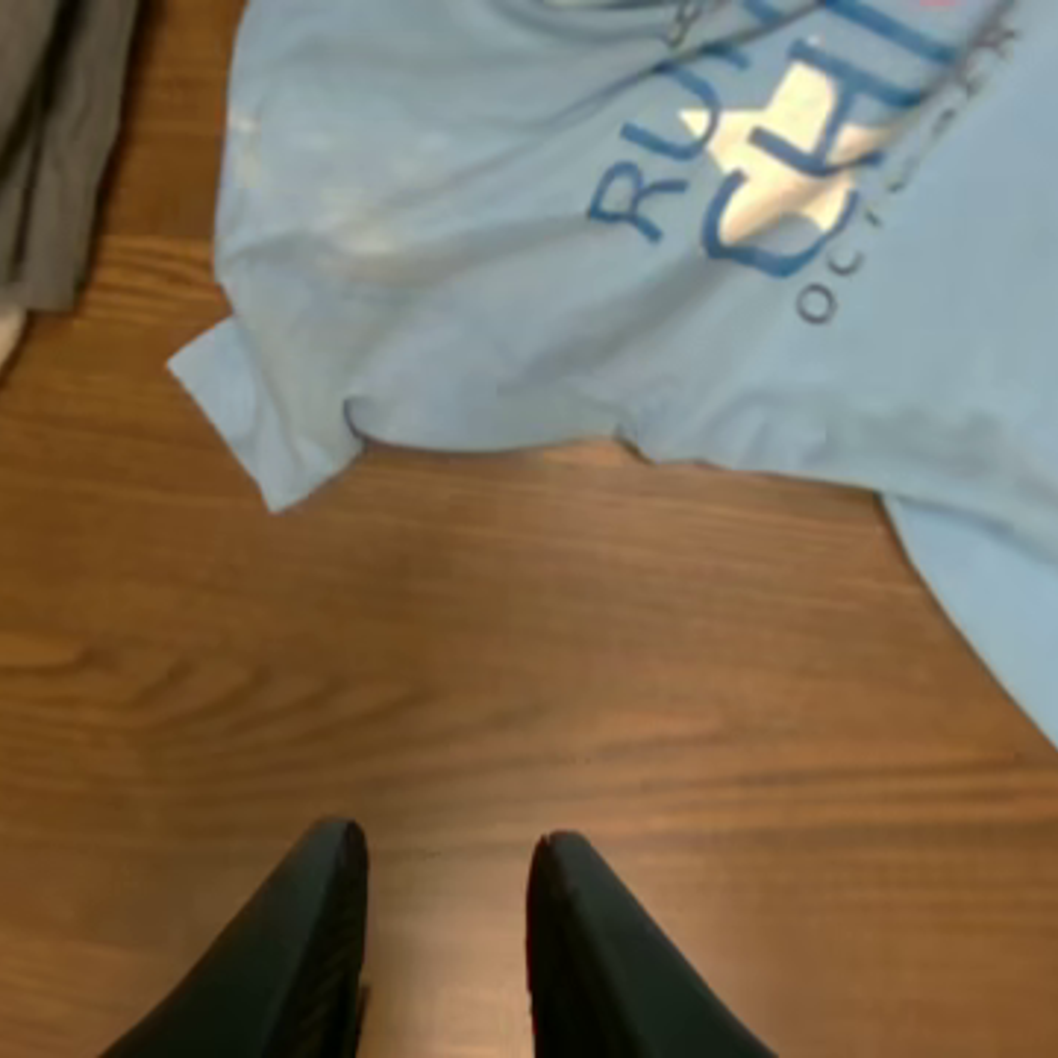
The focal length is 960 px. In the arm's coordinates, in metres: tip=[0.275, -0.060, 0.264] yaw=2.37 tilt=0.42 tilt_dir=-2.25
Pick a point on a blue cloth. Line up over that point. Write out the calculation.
Blue cloth: pixel (941, 251)
Where the gripper would land: (482, 596)
Offset right in the image ≈ 0.167 m
Offset up in the image ≈ 0.129 m
Image right, in the arm's axes = (cos(yaw), sin(yaw)) = (cos(2.37), sin(2.37)) = (-0.717, 0.697)
Image up, in the arm's axes = (-sin(yaw), cos(yaw)) = (-0.697, -0.717)
Move = offset right * image right + offset up * image up = 0.167 * (-0.717, 0.697) + 0.129 * (-0.697, -0.717) = (-0.210, 0.024) m
Goal = tip + move = (0.275, -0.060) + (-0.210, 0.024) = (0.065, -0.036) m
Distance to move = sqrt((-0.210)^2 + 0.024^2) = 0.211 m
Lined up before moving (within 0.02 m)? 0.211 >= 0.02, so no
